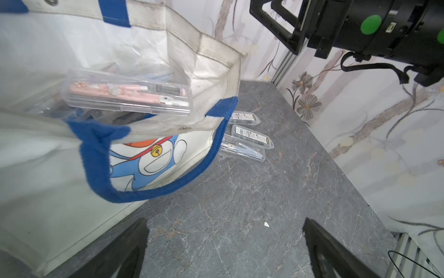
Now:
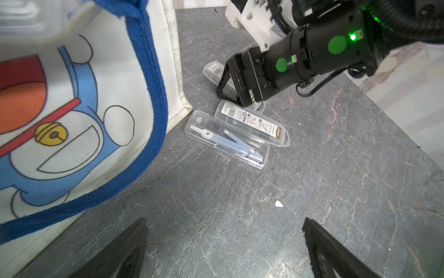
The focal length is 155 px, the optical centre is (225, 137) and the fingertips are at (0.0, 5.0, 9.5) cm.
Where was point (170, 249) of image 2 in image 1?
[195, 238]
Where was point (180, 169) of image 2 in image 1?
[205, 186]
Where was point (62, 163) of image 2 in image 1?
[153, 167]
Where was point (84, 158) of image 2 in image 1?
[160, 167]
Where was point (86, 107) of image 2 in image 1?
[173, 139]
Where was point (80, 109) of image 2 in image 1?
[171, 139]
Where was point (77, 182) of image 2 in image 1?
[151, 180]
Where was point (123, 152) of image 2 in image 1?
[174, 168]
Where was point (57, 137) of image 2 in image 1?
[157, 153]
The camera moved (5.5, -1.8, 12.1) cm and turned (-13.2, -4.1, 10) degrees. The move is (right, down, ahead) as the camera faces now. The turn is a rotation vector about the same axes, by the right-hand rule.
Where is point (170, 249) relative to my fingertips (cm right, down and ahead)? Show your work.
In image 1: (195, 238)
Lens distortion: small
Corrected for the turn = (195, 238) rotated by (13.2, 4.1, -10) degrees = (222, 195)
Disparity in y = 195 - 249 = -54 px
Pixels from centre = 195 - 137 = 58 px
Depth = (focal length × move down - pixels from centre × move ahead) / disparity = (155 × (-1.8) - 58 × 12.1) / (-54) = (-279 - 701.8) / (-54) = -980.8 / (-54) = 18.2 cm
Right of the camera ≈ -6.5 cm
Down from the camera ≈ 12.3 cm
Offset = (right, down, depth) - fingertips = (-6.5, 12.3, 18.2) - (0.0, 5.0, 9.5) = (-6.5, 7.3, 8.7) cm
Would the fingertips close on that exact spot? no
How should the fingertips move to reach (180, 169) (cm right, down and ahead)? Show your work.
In image 1: (205, 186)
Lens distortion: small
Corrected for the turn = (205, 186) rotated by (13.2, 4.1, -10) degrees = (222, 150)
Disparity in x = 222 - 180 = 42 px
Pixels from centre = 222 - 225 = -3 px
Depth = (focal length × move right - pixels from centre × move ahead) / disparity = (155 × 5.5 - (-3) × 12.1) / 42 = (852.5 - (-36.3)) / 42 = 888.8 / 42 = 21.2 cm
Right of the camera ≈ -6.1 cm
Down from the camera ≈ 4.0 cm
Offset = (right, down, depth) - fingertips = (-6.1, 4.0, 21.2) - (0.0, 5.0, 9.5) = (-6.1, -1.0, 11.7) cm
Would the fingertips close on that exact spot? no
